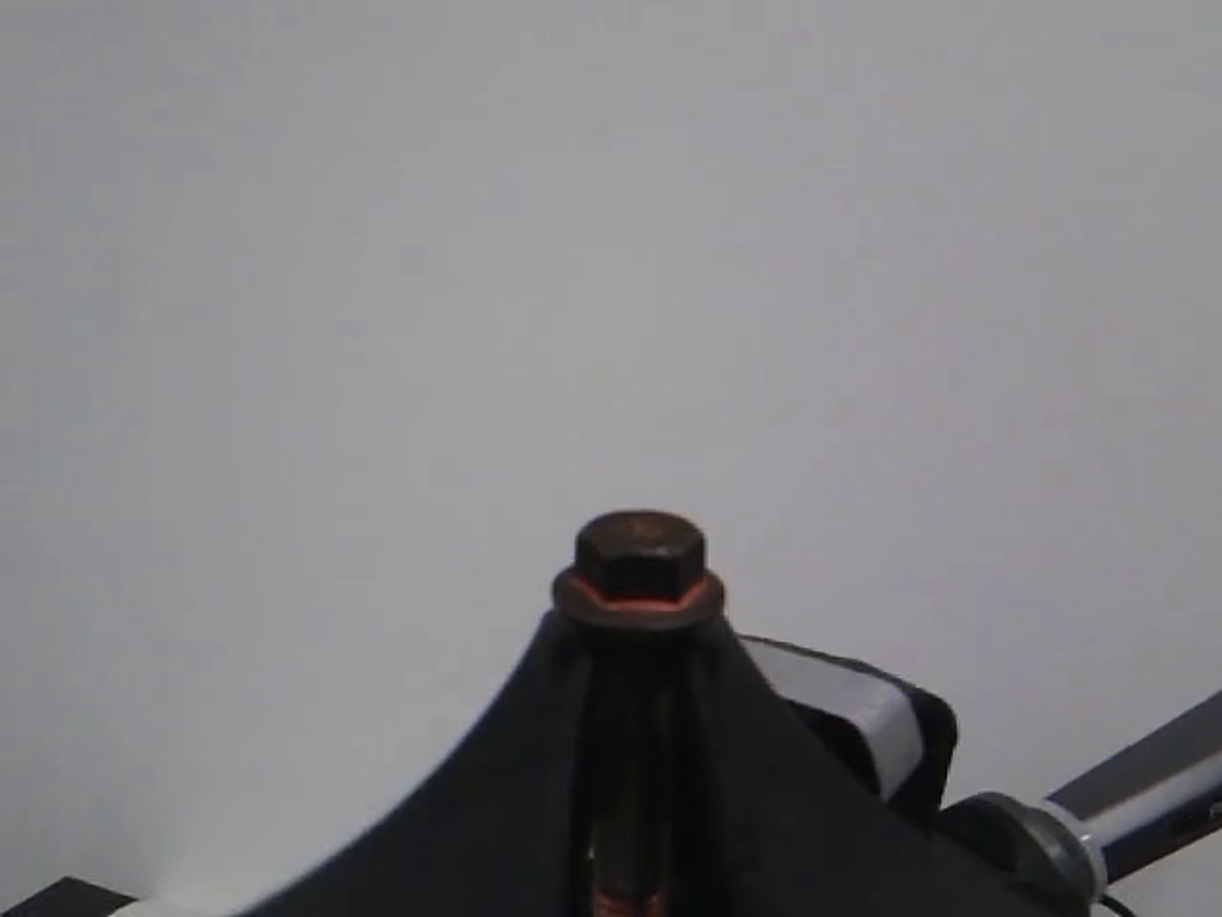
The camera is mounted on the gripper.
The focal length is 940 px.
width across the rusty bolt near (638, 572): 0.6 inches
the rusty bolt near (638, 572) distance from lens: 4.1 inches
